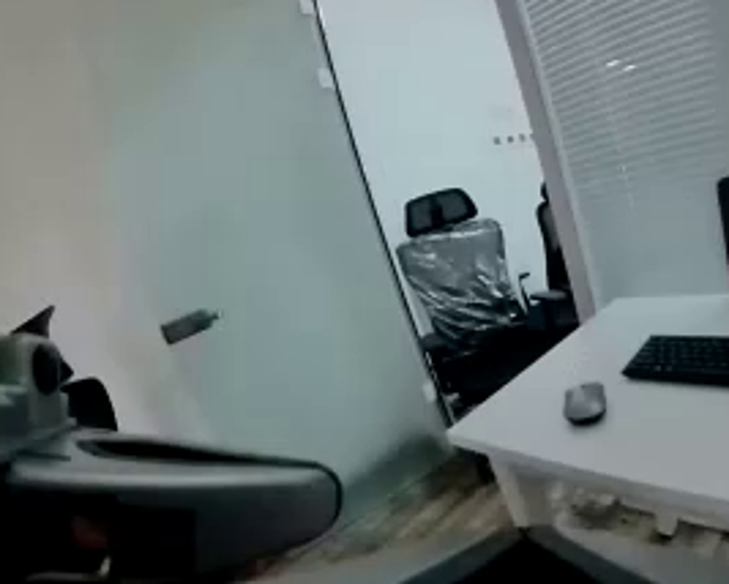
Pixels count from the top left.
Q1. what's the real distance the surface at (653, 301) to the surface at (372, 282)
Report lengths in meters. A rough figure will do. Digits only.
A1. 1.2

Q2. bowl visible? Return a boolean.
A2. false

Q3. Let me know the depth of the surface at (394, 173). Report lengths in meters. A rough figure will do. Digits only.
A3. 2.2

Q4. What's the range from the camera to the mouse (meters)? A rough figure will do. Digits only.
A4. 0.5

